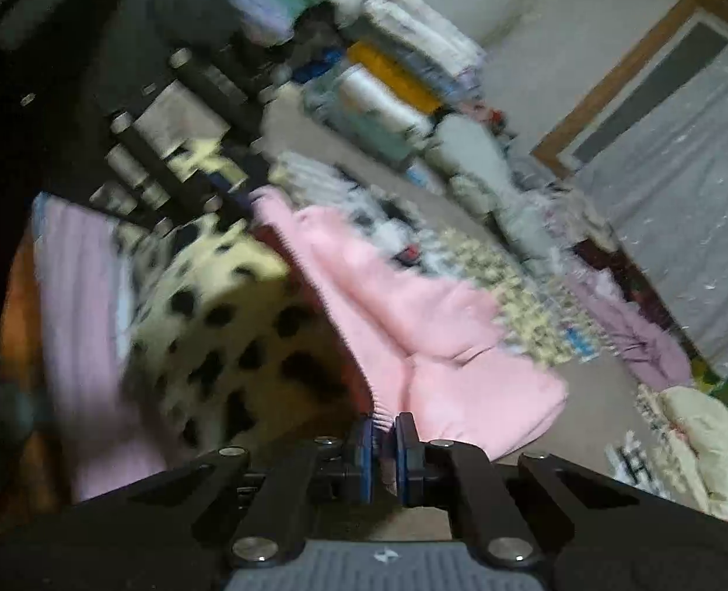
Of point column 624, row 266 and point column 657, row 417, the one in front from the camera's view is point column 657, row 417.
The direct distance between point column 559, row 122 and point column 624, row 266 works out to 83.6 centimetres.
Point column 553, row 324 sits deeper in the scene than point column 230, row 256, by 51.2 centimetres.
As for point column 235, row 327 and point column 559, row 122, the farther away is point column 559, row 122.
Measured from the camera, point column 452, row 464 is 9.1 centimetres away.
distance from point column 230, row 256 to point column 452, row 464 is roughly 24.9 centimetres
